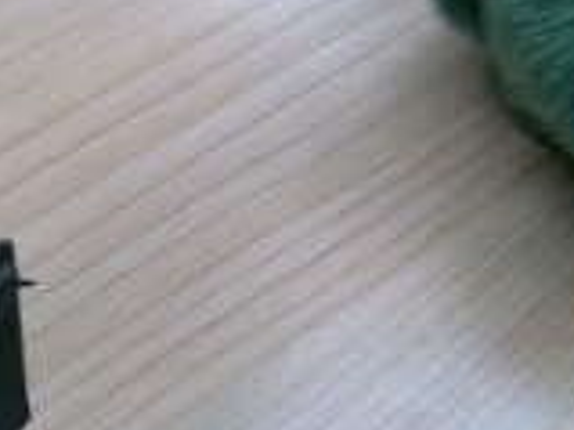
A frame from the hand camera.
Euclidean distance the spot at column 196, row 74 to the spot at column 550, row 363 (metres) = 0.098
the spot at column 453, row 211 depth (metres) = 0.152
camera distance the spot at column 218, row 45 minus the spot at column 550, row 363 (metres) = 0.050
